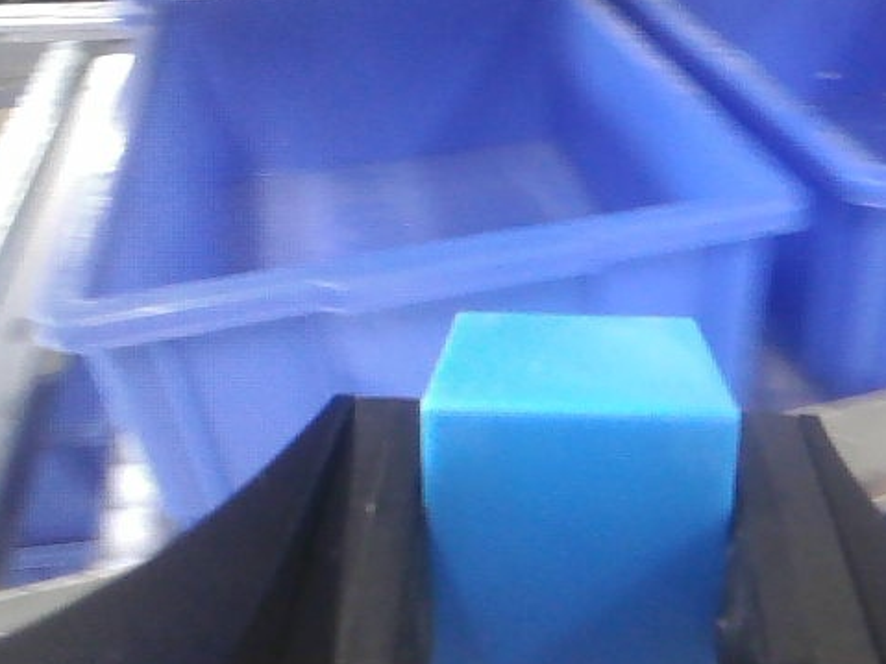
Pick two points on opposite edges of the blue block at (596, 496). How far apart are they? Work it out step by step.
Real span ~ 3.4 cm
Opposite edges: (424, 493), (731, 500)
Apparent span = sqrt((731 - 424)**2 + (500 - 493)**2) = 307 px
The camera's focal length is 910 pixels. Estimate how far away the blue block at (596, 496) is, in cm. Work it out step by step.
Depth = focal length * real span / apparent span = 910 * 3.4 / 307 = 10.1 cm
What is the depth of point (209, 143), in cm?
73.4
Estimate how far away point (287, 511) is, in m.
0.088
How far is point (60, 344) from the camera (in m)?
0.435
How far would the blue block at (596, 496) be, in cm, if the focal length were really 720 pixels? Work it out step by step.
Depth = focal length * real span / apparent span = 720 * 3.4 / 307 = 8.0 cm
